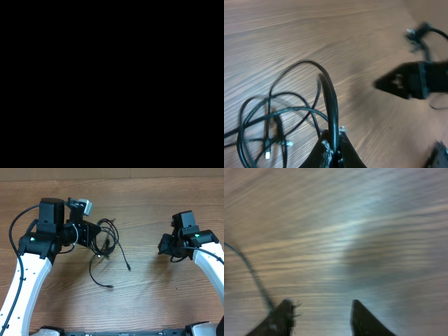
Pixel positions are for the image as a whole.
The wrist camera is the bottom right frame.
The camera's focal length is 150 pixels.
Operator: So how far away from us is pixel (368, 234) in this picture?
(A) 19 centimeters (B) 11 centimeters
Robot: (A) 19 centimeters
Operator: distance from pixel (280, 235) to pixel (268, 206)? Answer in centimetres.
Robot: 5 centimeters.
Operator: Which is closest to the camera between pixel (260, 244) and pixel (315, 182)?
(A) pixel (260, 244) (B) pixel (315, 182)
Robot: (B) pixel (315, 182)
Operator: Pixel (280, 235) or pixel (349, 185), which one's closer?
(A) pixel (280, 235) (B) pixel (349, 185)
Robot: (B) pixel (349, 185)
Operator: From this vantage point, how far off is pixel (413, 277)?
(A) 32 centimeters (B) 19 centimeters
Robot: (B) 19 centimeters
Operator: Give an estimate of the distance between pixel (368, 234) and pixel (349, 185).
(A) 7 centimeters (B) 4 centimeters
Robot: (A) 7 centimeters
